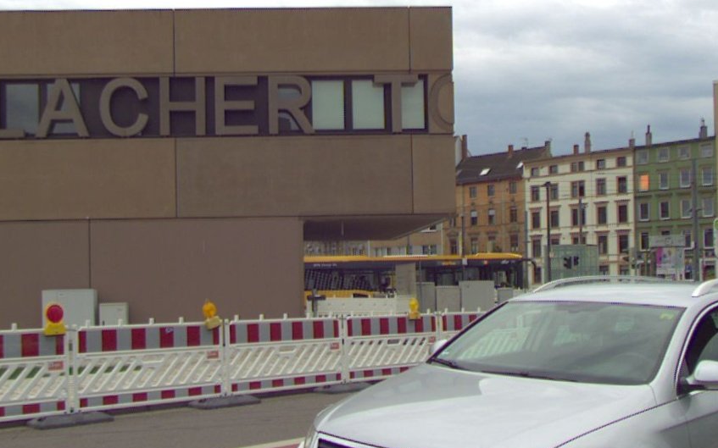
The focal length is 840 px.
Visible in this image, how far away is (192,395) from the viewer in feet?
33.9

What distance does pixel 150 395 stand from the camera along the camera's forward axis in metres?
9.91

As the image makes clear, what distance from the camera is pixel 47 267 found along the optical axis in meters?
18.4

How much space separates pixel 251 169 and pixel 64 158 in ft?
13.9

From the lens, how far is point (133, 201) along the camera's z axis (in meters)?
18.8

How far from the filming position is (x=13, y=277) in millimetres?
18304

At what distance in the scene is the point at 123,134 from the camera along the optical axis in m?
18.9

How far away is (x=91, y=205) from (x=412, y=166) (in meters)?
7.36

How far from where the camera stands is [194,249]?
18.8 metres

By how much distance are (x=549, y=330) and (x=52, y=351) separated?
565 centimetres

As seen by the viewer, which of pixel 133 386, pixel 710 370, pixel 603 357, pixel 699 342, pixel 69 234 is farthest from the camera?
pixel 69 234

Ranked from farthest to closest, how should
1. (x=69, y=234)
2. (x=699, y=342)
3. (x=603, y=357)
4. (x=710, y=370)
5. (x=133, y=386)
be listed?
(x=69, y=234) > (x=133, y=386) > (x=603, y=357) > (x=699, y=342) > (x=710, y=370)

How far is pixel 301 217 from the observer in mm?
19154

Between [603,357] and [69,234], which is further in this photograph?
[69,234]

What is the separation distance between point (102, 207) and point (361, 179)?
19.5 feet

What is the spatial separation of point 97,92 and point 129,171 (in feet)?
6.45

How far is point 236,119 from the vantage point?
763 inches

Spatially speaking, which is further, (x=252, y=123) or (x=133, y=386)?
(x=252, y=123)

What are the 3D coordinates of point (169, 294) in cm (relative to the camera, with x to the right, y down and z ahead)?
(-431, 153, 1871)

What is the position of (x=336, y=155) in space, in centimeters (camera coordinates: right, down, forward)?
(-53, -149, 1934)

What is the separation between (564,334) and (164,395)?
18.4ft

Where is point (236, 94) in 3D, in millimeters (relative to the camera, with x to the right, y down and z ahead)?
(-2853, -2887, 19451)

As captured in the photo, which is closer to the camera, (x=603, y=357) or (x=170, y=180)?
(x=603, y=357)
